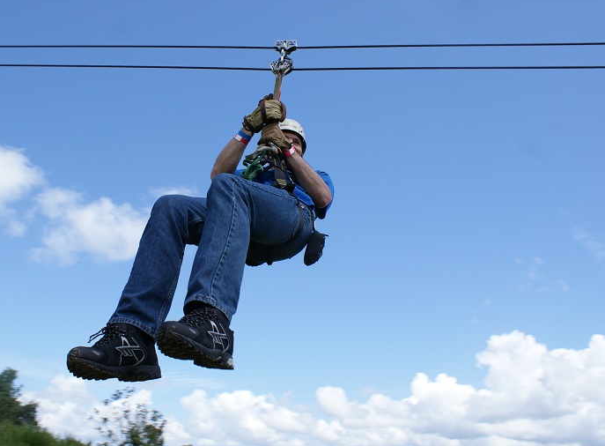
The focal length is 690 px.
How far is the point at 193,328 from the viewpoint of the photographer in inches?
124

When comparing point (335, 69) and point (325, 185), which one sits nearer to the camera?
point (325, 185)

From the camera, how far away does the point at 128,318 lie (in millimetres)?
3600

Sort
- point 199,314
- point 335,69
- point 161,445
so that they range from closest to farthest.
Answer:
point 199,314, point 335,69, point 161,445

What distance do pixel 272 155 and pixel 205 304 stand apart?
1278 mm

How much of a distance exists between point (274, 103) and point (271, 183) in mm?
592

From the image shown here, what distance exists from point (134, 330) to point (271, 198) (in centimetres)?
101

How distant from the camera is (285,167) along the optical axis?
4.27 m

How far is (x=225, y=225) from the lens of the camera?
3.51 m

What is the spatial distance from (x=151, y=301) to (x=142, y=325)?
0.14 meters

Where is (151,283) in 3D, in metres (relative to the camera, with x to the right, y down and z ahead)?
(-0.80, 0.32, 3.66)

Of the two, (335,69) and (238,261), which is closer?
(238,261)

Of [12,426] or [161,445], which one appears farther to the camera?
[161,445]

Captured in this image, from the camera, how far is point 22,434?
6.01 metres

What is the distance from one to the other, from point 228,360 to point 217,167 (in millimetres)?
1663

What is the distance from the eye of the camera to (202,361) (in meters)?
3.27

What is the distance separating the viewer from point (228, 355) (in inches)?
131

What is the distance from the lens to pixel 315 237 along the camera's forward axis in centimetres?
434

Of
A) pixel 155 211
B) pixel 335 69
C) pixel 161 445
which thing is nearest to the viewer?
pixel 155 211

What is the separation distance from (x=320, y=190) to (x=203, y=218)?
748mm

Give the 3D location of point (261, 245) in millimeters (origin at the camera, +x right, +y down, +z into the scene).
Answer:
(-249, 137, 4223)

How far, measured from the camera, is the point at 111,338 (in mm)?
3528

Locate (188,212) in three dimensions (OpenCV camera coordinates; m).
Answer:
(-0.65, -0.06, 3.90)
